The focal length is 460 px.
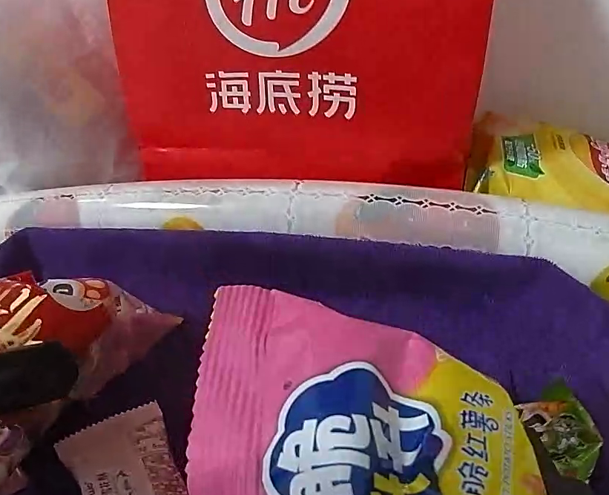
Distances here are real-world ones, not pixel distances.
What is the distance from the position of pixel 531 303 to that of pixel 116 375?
20.5 cm

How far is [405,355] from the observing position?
8.8cm

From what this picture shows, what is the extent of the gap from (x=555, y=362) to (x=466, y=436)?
0.126 metres

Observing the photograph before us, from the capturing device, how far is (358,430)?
71 mm

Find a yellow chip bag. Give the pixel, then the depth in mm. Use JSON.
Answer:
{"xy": [561, 170], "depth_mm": 264}

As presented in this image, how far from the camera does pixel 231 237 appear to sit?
241 millimetres

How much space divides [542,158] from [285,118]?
16.7 centimetres

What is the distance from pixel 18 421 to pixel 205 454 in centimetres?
14.3

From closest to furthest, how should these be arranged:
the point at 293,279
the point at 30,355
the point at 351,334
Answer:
the point at 351,334, the point at 30,355, the point at 293,279

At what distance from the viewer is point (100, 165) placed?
33.0cm

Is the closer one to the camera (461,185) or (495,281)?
(495,281)

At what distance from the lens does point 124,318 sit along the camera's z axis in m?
0.202

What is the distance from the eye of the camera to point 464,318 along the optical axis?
0.704 ft

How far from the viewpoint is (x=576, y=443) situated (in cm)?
10.5

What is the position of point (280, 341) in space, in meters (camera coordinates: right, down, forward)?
(-0.005, 0.019, 0.092)

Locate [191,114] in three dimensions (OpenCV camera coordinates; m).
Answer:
(-0.076, -0.087, 0.283)

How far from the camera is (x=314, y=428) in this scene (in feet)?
0.239

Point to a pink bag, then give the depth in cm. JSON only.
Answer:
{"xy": [368, 489], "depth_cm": 6.4}
